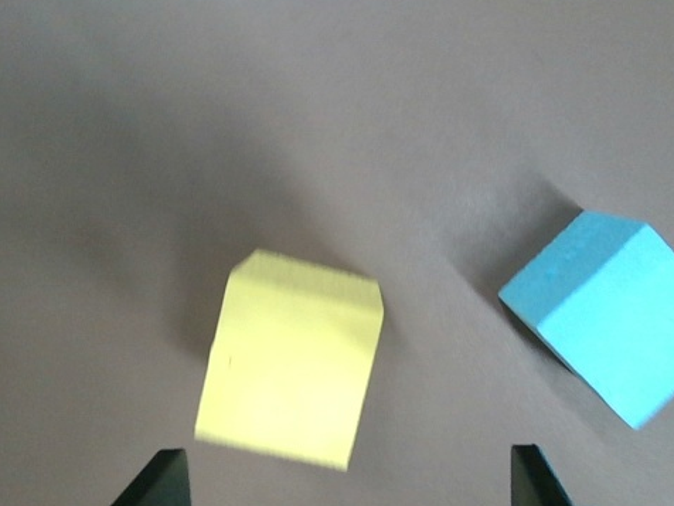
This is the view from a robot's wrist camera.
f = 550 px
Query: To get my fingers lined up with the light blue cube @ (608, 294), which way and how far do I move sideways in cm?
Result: right: 9.7
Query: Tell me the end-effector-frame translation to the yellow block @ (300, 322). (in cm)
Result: left: 2.1, then up: 2.9, then forward: 4.5
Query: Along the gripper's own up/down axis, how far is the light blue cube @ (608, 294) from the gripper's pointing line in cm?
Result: up: 3.8
